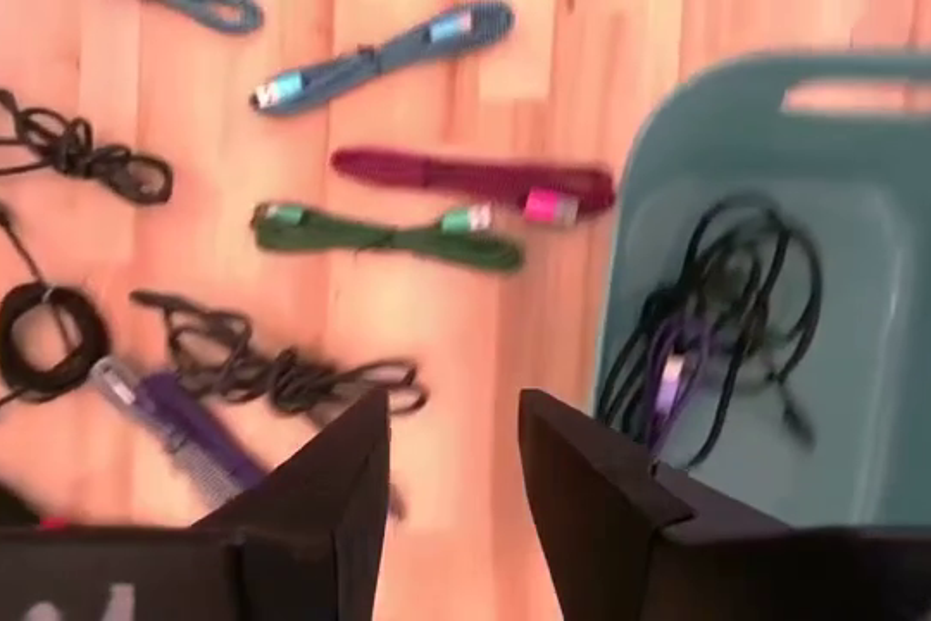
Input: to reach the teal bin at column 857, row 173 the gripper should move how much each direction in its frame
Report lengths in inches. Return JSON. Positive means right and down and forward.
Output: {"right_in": 9.1, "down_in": -0.8, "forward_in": 8.3}
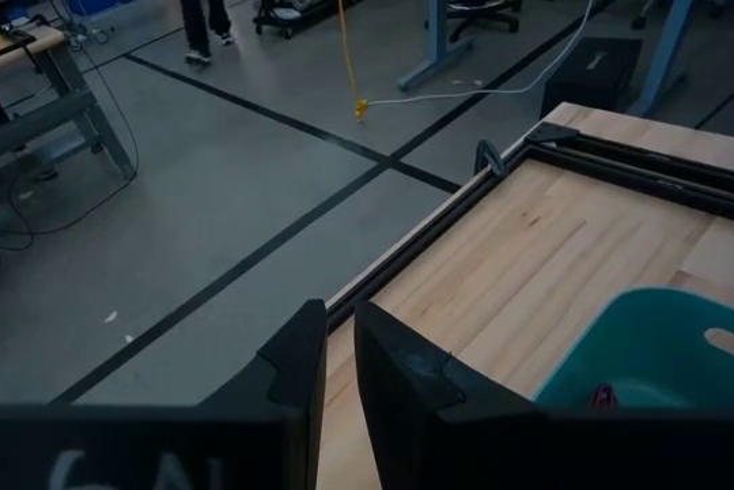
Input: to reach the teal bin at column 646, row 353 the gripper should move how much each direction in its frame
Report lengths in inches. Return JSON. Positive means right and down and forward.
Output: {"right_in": 11.7, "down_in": 6.6, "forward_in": 9.5}
